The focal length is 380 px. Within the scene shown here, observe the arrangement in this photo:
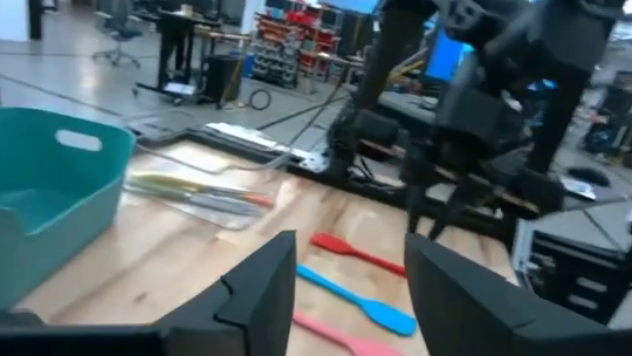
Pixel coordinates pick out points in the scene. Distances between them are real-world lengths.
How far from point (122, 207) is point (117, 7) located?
188.06 inches

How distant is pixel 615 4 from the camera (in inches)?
24.19

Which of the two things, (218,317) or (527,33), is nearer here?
(218,317)

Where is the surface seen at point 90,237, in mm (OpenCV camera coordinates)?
(-267, 70, 446)

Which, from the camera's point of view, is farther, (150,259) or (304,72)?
(304,72)

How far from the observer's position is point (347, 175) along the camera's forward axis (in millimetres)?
822

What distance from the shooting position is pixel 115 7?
4370 millimetres

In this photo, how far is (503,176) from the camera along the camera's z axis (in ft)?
1.06

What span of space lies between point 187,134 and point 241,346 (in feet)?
2.88

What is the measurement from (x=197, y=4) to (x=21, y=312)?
13.568 feet

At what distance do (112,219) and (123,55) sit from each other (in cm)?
499.0

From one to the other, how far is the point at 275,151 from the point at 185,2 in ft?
11.95

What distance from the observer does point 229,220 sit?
0.57 metres

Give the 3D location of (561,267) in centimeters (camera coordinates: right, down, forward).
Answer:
(48.7, 17.8, 74.3)

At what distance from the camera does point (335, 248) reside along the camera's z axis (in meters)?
0.57

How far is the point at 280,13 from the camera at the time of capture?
14.738 feet

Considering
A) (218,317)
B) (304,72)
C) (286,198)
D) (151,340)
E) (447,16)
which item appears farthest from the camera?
(304,72)

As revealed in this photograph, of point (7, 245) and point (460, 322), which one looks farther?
point (7, 245)

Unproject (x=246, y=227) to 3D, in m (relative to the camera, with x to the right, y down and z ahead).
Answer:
(-0.104, 0.074, 0.567)

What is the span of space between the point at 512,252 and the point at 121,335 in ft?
2.51

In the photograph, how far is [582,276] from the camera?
73.3 cm

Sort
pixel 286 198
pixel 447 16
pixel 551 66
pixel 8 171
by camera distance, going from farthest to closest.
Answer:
1. pixel 286 198
2. pixel 8 171
3. pixel 447 16
4. pixel 551 66

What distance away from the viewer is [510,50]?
1.008 feet
